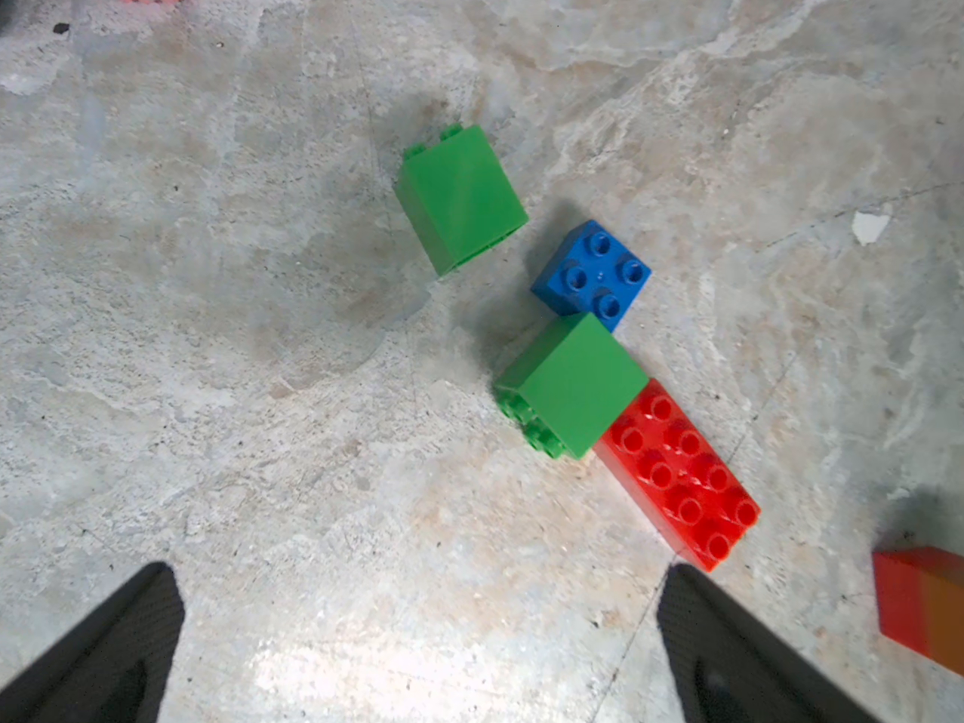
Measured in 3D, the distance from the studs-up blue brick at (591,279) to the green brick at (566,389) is 1.7 in.
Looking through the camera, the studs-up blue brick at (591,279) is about 7.7 in away.
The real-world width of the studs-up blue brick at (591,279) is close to 1.4 in.
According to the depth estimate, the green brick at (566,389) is 7.0 in from the camera.
